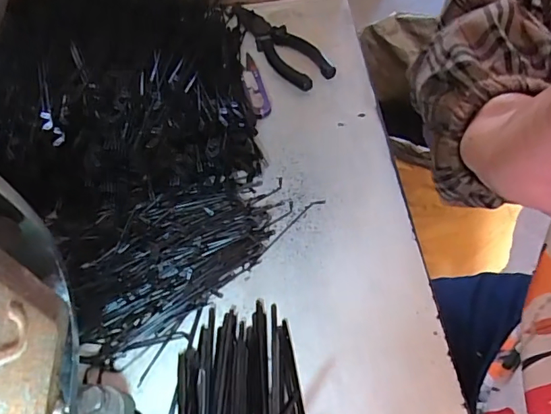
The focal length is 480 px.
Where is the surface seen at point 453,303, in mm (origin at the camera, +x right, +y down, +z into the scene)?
(185, 100, 491)

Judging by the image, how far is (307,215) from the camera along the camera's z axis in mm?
404

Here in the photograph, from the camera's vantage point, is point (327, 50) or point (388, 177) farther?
point (327, 50)

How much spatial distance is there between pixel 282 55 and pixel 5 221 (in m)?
0.364

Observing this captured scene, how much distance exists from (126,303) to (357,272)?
179 millimetres

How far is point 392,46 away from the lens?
32.24 inches

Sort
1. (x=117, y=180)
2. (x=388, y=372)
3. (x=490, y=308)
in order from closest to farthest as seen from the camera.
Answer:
1. (x=388, y=372)
2. (x=117, y=180)
3. (x=490, y=308)

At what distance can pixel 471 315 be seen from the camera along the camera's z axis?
47.2cm

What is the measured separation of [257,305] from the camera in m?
0.363

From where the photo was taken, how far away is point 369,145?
0.441 meters

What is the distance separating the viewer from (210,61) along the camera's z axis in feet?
1.642

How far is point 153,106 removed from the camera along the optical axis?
0.416 metres

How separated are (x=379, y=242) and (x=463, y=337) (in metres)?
0.157

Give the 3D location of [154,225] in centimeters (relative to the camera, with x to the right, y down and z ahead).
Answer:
(-10.0, 1.5, 39.9)

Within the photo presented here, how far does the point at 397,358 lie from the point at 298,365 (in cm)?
6.9

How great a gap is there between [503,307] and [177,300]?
314 millimetres

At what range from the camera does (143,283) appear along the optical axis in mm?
376

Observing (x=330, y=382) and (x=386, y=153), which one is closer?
(x=330, y=382)

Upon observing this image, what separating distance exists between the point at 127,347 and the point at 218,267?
0.088m

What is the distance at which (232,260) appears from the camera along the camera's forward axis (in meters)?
0.384

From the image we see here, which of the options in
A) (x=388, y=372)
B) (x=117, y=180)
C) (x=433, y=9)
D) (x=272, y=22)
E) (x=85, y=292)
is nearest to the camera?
(x=388, y=372)

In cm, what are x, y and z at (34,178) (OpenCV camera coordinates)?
(-20.1, -2.4, 40.4)

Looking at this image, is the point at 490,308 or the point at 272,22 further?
the point at 272,22
